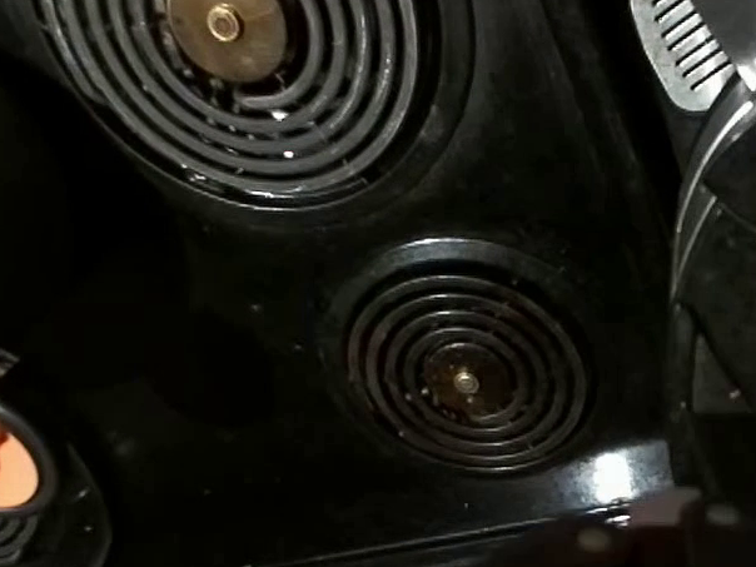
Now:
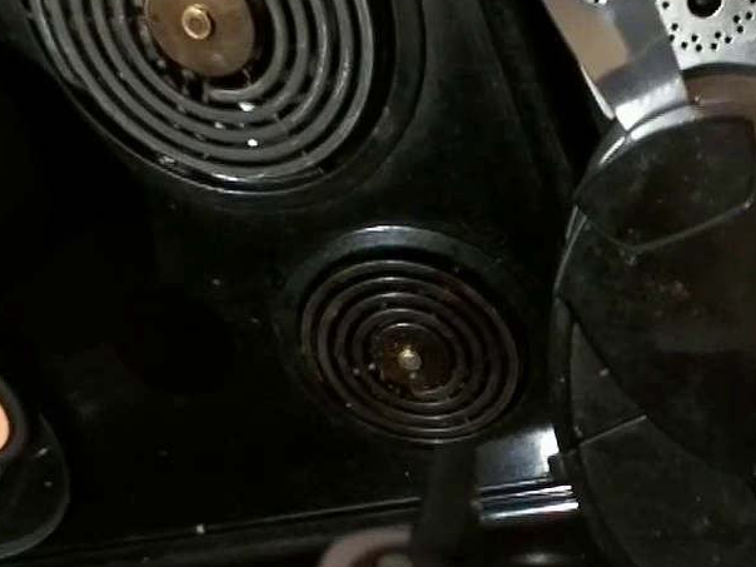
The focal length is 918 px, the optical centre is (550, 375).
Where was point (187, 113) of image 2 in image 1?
[217, 125]
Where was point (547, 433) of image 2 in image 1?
[616, 455]
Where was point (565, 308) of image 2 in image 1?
[687, 316]
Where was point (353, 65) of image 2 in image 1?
[396, 61]
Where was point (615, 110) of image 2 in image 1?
[731, 74]
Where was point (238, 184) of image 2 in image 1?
[275, 200]
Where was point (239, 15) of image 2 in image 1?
[270, 13]
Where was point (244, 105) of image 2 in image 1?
[277, 114]
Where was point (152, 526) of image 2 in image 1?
out of view
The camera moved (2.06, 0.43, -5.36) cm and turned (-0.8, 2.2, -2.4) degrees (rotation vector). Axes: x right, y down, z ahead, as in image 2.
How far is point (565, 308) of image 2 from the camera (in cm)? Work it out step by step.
Match in image 1: (687, 316)
Lens distortion: small
With the camera's turn undone = (687, 316) rotated by (0.8, -2.2, 2.4) degrees = (654, 308)
Disparity in x = 654 - 565 = 89 px
Pixels from centre = 654 - 550 = 104 px
Depth = (focal length * move right - pixels from centre * move ahead) / disparity = (918 * 2.06 - 104 * (-5.36)) / 89 = (1891.08 - (-557.44)) / 89 = 2448.52 / 89 = 27.5 cm
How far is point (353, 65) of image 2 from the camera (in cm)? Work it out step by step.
Match in image 1: (396, 61)
Lens distortion: small
With the camera's turn undone = (396, 61) rotated by (0.8, -2.2, 2.4) degrees = (372, 37)
Disparity in y = 37 - 65 = -28 px
Pixels from centre = 37 - 375 = -338 px
Depth = (focal length * move down - pixels from centre * move ahead) / disparity = (918 * 0.43 - (-338) * (-5.36)) / (-28) = (394.74 - 1811.68) / (-28) = -1416.94 / (-28) = 50.6 cm
